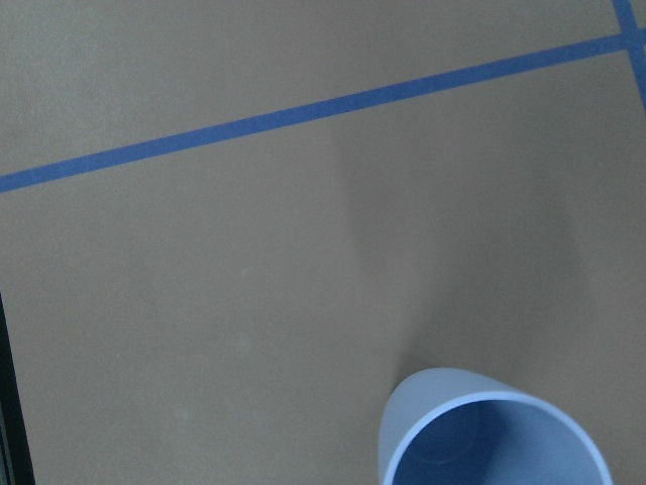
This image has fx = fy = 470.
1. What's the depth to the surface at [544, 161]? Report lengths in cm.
27.4
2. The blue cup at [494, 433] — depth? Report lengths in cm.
25.3
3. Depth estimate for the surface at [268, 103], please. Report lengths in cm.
28.2
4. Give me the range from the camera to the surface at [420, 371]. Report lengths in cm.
27.0
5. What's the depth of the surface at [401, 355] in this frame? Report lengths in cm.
27.2
